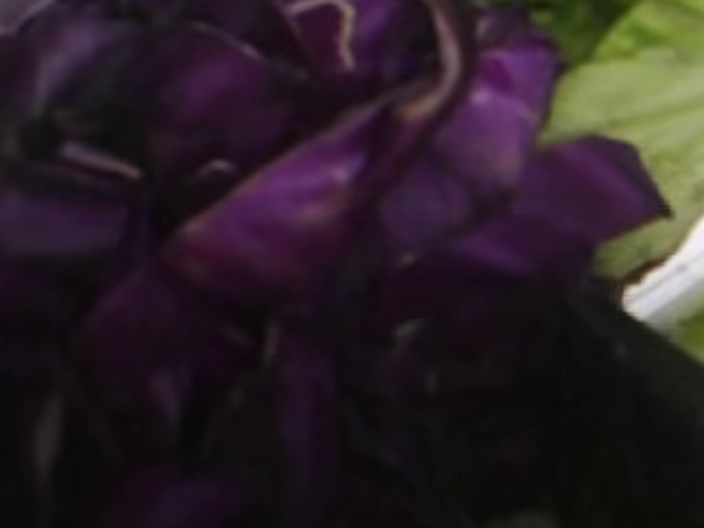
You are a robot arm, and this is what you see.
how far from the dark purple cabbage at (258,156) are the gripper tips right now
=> 2.5 centimeters in a straight line.
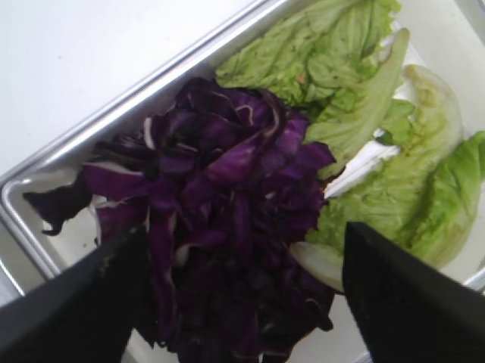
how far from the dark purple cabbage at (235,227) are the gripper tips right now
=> 4.1 centimeters in a straight line.
